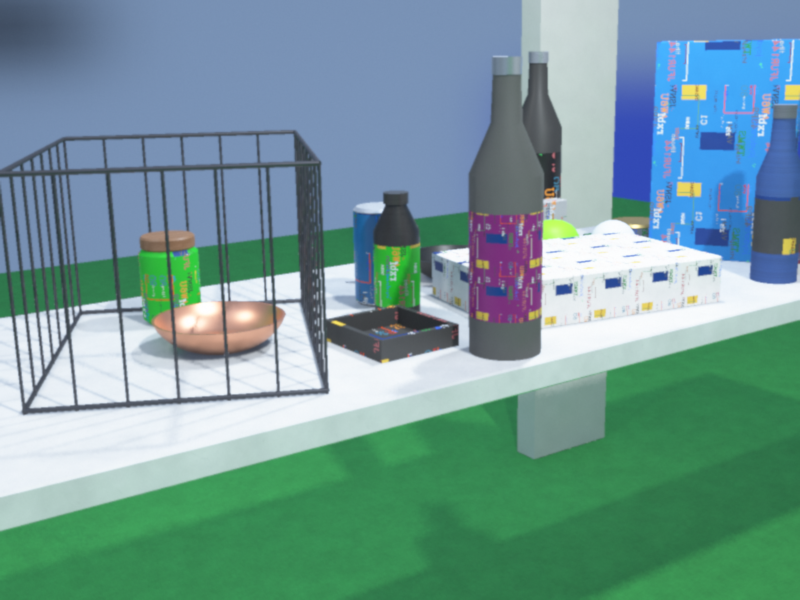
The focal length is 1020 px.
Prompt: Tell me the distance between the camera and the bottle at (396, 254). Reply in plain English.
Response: 1.18 m from the camera.

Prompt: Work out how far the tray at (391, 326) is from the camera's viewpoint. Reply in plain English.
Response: It's 1.16 m away.

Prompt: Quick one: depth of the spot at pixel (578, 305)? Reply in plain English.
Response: It's roughly 1.17 m from the lens.

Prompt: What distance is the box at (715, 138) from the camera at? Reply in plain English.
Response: I'd estimate 1.46 m.

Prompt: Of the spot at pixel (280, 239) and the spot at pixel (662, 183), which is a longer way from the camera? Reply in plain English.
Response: That would be the spot at pixel (280, 239).

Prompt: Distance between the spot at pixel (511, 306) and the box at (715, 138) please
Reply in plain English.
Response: That's roughly 0.60 m.

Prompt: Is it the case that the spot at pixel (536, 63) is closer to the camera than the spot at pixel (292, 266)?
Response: Yes

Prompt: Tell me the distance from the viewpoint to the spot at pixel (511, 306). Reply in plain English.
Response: Depth: 1.02 m.

